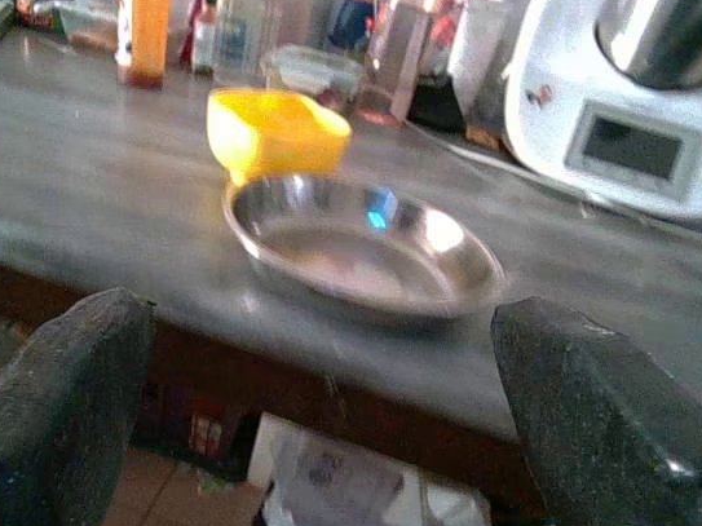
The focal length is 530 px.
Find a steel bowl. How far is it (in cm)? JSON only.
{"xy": [374, 250], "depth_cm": 32.6}
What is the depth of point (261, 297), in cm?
27.5
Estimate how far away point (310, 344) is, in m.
0.26
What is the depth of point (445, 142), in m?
0.67
